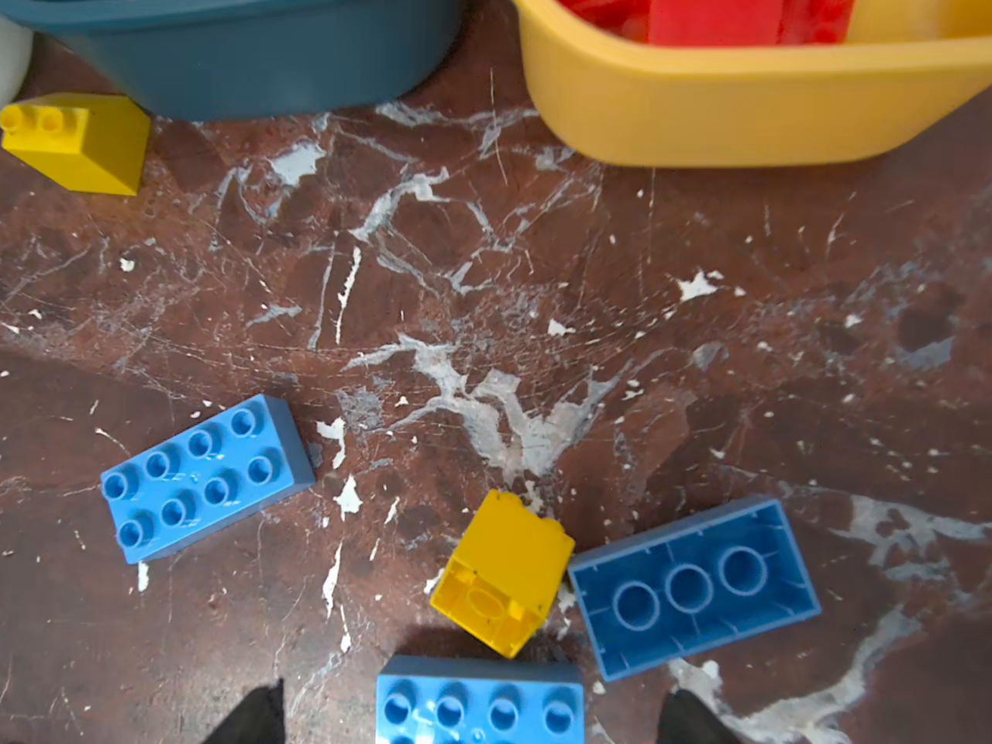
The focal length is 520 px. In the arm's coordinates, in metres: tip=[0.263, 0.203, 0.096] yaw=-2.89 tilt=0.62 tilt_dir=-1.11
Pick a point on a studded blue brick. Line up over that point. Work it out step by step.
Studded blue brick: pixel (697, 583)
Where the gripper would land: (490, 619)
Error right in the picture: about 0.062 m
Error up in the picture: about 0.012 m
Picture right, in the arm's axes = (cos(yaw), sin(yaw)) = (cos(-2.89), sin(-2.89)) = (-0.969, -0.249)
Picture up, in the arm's axes = (-sin(yaw), cos(yaw)) = (0.249, -0.969)
Move = error right * picture right + error up * picture up = 0.062 * (-0.969, -0.249) + 0.012 * (0.249, -0.969) = (-0.057, -0.027) m
Target = tip + move = (0.263, 0.203) + (-0.057, -0.027) = (0.206, 0.176) m
Distance to move = sqrt((-0.057)^2 + (-0.027)^2) = 0.063 m
Lined up already (within 0.02 m)? 0.063 >= 0.02, so no
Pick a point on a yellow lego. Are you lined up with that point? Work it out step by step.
Yellow lego: pixel (506, 567)
Where the gripper would land: (490, 619)
Error right in the picture: about 0.005 m
Error up in the picture: about 0.016 m
Picture right, in the arm's axes = (cos(yaw), sin(yaw)) = (cos(-2.89), sin(-2.89)) = (-0.969, -0.249)
Picture up, in the arm's axes = (-sin(yaw), cos(yaw)) = (0.249, -0.969)
Move = error right * picture right + error up * picture up = 0.005 * (-0.969, -0.249) + 0.016 * (0.249, -0.969) = (-0.001, -0.017) m
Target = tip + move = (0.263, 0.203) + (-0.001, -0.017) = (0.262, 0.186) m
Distance to move = sqrt((-0.001)^2 + (-0.017)^2) = 0.017 m
Lined up (within 0.02 m)? 0.017 < 0.02, so yes
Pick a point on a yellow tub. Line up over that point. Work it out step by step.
Yellow tub: pixel (960, 12)
Where the gripper would land: (490, 619)
Error right in the picture: about 0.155 m
Error up in the picture: about 0.183 m
Picture right, in the arm's axes = (cos(yaw), sin(yaw)) = (cos(-2.89), sin(-2.89)) = (-0.969, -0.249)
Picture up, in the arm's axes = (-sin(yaw), cos(yaw)) = (0.249, -0.969)
Move = error right * picture right + error up * picture up = 0.155 * (-0.969, -0.249) + 0.183 * (0.249, -0.969) = (-0.105, -0.216) m
Target = tip + move = (0.263, 0.203) + (-0.105, -0.216) = (0.158, -0.013) m
Distance to move = sqrt((-0.105)^2 + (-0.216)^2) = 0.240 m
Lined up already (within 0.02 m)? 0.240 >= 0.02, so no
